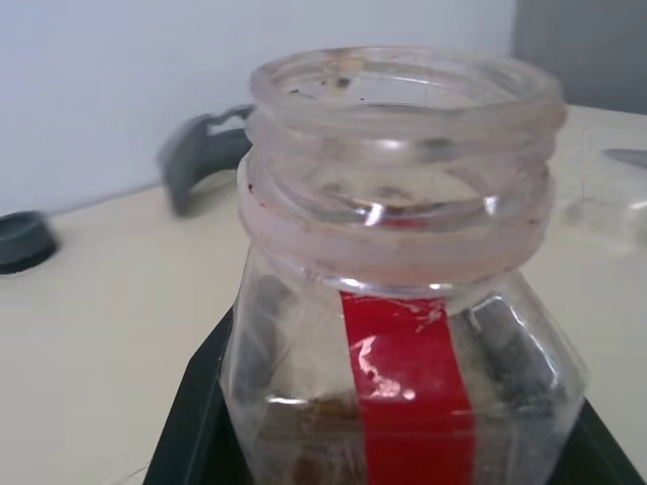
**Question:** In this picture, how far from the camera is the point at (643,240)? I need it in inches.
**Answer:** 12.4 inches

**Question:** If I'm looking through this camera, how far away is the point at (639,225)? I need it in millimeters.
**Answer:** 327 millimeters

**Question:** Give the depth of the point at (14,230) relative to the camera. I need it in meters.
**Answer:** 0.400 meters

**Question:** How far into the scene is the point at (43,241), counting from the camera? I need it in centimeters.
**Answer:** 40.8 centimeters

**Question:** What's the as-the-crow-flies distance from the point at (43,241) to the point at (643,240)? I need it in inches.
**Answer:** 21.9 inches

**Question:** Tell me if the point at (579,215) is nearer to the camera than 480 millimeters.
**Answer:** yes

